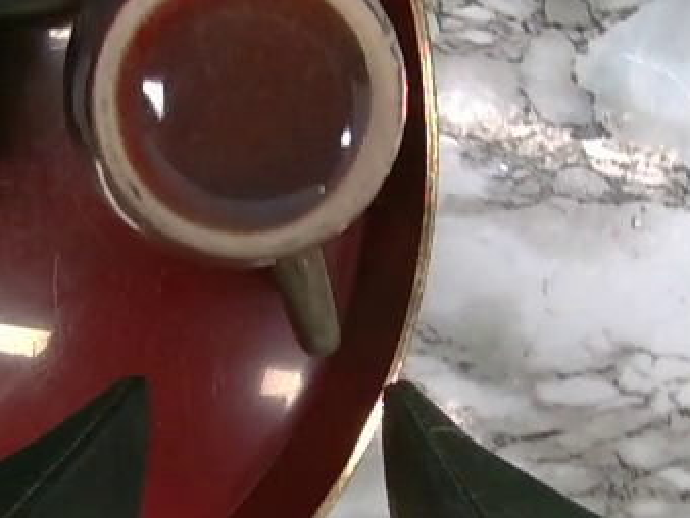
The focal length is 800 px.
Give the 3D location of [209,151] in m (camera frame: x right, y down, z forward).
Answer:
(-0.018, -0.014, 0.108)

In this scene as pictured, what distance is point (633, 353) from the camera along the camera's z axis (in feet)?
0.76

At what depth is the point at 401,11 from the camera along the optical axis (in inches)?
6.83

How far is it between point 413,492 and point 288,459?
106 millimetres

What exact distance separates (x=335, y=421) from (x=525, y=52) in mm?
104

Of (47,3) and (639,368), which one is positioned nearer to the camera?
(47,3)

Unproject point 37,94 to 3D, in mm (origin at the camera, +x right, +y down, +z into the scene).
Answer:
(-72, -38, 184)

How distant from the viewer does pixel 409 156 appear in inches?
7.20

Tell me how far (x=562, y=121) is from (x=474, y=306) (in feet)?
0.17

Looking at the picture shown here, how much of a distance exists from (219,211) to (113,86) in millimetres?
21

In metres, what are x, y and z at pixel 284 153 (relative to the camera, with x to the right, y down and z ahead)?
(-0.008, -0.014, 0.110)

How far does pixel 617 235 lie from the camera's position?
8.73 inches

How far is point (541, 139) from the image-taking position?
21.1cm

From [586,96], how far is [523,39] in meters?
0.02

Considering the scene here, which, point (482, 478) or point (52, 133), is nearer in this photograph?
point (482, 478)

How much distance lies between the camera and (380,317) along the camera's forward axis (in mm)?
194

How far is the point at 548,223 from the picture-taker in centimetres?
21.7

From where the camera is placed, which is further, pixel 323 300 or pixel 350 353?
pixel 350 353

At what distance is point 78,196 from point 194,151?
0.09 meters

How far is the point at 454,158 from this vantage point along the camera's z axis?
0.684 feet

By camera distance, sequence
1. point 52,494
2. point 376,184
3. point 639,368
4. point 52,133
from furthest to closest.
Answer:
point 639,368 > point 52,133 > point 376,184 > point 52,494

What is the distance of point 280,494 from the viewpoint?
205 mm

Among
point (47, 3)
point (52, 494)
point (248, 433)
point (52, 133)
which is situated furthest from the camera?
point (248, 433)
